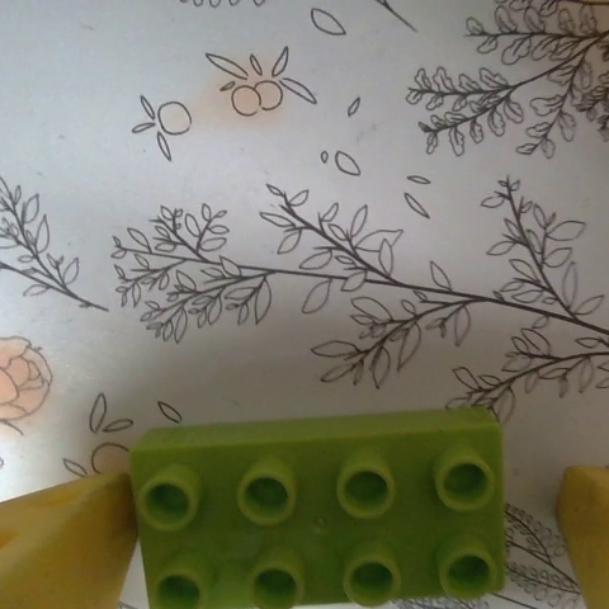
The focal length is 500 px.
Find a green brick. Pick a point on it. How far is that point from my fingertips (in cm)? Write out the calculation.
Where the fingertips would meet: at (348, 492), depth ≈ 9.3 cm
Green brick: at (368, 510), depth ≈ 8.0 cm
Ahead = object depth − fingertip depth = 8.0 − 9.3 = -1.3 cm
Right of the fingertips ≈ 0.3 cm
Down from the fingertips ≈ -0.2 cm
Straight-line distance = √(ahead² + right² + down²) = √((-1.3)² + 0.3² + (-0.2)²) = 1.3 cm
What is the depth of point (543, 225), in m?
0.088
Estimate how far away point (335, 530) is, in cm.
8.3
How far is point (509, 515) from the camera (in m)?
0.095
